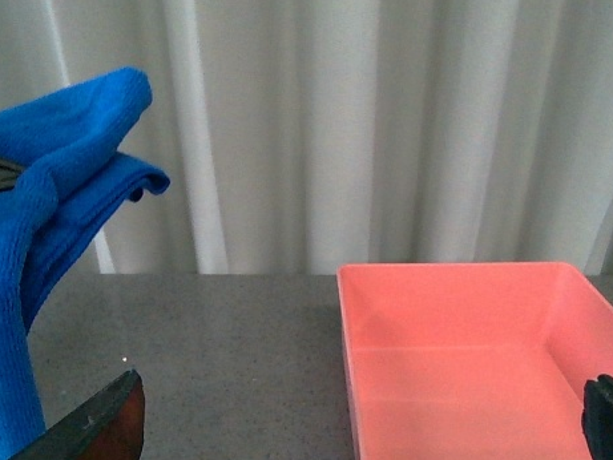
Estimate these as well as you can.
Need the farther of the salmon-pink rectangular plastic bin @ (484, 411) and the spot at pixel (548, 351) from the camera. The spot at pixel (548, 351).
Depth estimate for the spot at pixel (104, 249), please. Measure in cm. Approximately 71.7cm.
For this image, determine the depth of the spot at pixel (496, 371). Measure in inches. Approximately 20.9in.
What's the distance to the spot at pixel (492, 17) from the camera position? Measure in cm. Approximately 57.2cm.
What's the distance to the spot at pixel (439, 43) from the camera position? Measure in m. Approximately 0.620m.
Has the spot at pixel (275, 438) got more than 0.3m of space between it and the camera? Yes.
